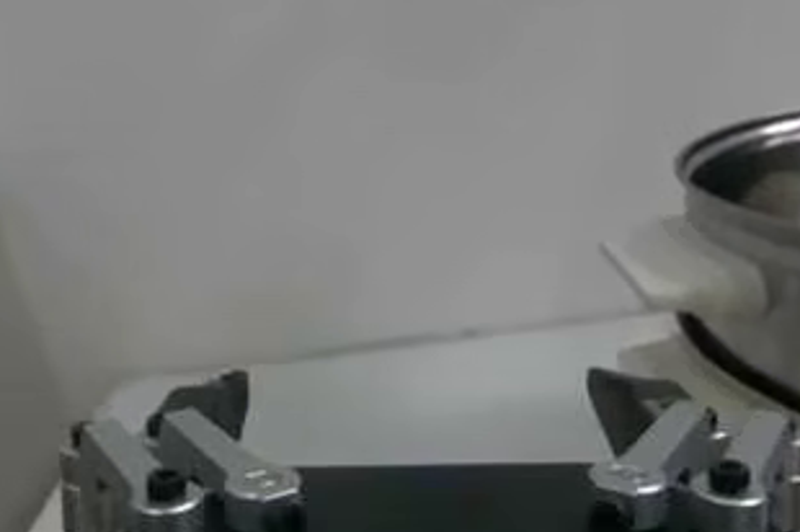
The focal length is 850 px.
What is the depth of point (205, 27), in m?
0.705
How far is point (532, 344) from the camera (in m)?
0.744
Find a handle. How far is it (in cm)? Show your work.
Position in the image: (687, 275)
Edges: (615, 268), (757, 268)
Size in pixels = 757 - 615 = 142 px
Actual size ≈ 5.8 cm
Distance = focal length * actual size / size in pixels = 850 * 5.8 / 142 = 34.7 cm
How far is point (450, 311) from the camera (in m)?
0.775
